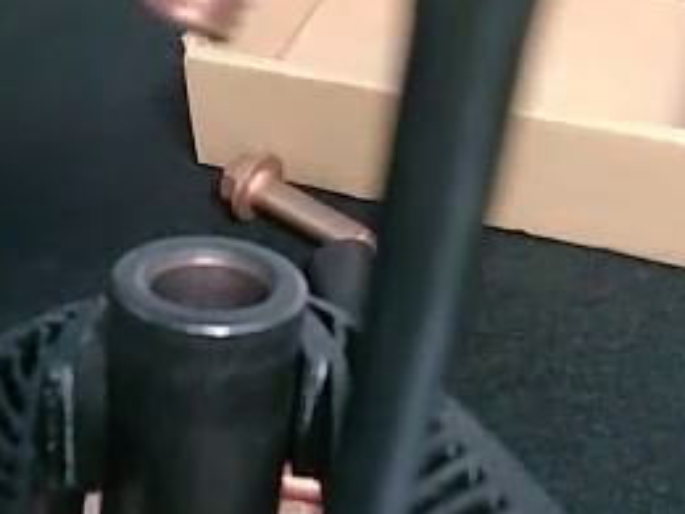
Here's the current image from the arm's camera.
Question: the depth at the spot at pixel [588, 283]?
Answer: Roughly 33.1cm.

Question: Please compare the sleeve seen at [193, 454] and the spot at pixel [351, 146] and say which is nearer to the camera.
Answer: The sleeve seen at [193, 454].

Question: What's the depth of the spot at pixel [296, 430] in this frame?
Answer: Roughly 12.5cm.

